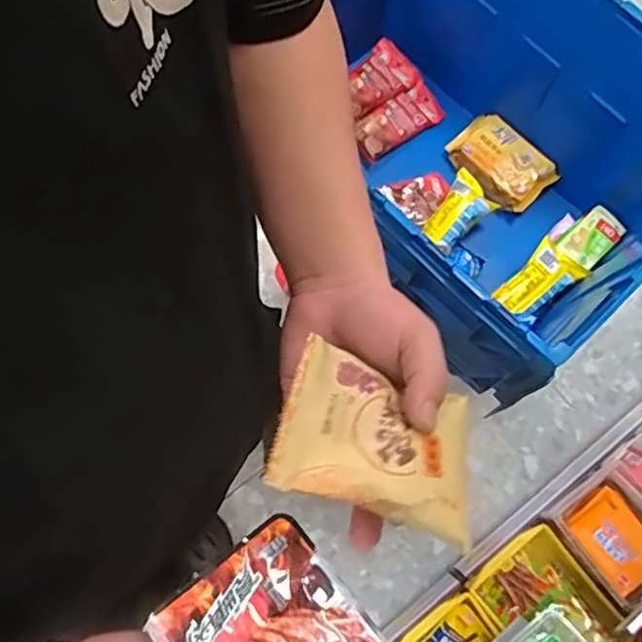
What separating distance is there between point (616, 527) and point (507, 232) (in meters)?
0.546

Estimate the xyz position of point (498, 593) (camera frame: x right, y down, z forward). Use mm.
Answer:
(311, 478, 1112)

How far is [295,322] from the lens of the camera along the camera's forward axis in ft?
1.249

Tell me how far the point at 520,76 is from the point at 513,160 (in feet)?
0.393

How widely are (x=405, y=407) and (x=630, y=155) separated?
28.56 inches

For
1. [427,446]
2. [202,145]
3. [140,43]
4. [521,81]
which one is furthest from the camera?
[521,81]

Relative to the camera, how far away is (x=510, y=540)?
115.0 cm

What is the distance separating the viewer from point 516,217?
972 millimetres

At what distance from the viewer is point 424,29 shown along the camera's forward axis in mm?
990

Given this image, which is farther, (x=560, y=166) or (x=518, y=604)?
(x=518, y=604)

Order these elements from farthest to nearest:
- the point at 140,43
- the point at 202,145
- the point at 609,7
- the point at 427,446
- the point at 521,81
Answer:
the point at 521,81, the point at 609,7, the point at 427,446, the point at 202,145, the point at 140,43

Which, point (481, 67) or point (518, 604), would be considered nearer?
point (481, 67)

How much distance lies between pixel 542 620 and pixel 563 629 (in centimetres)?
2.6

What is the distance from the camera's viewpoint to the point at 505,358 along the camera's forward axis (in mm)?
669

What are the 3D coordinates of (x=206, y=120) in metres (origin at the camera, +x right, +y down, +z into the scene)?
(-0.052, -0.091, 0.291)

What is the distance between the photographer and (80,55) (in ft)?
0.678

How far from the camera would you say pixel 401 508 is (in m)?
0.305

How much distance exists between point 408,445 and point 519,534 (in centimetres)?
93.5

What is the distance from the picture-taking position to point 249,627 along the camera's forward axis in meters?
0.342

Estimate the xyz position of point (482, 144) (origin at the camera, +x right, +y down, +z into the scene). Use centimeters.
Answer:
(25.0, -27.2, 99.9)

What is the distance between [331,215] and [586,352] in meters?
1.244

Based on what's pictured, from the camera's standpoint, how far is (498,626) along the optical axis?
3.513 feet

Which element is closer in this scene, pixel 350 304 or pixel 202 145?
pixel 202 145
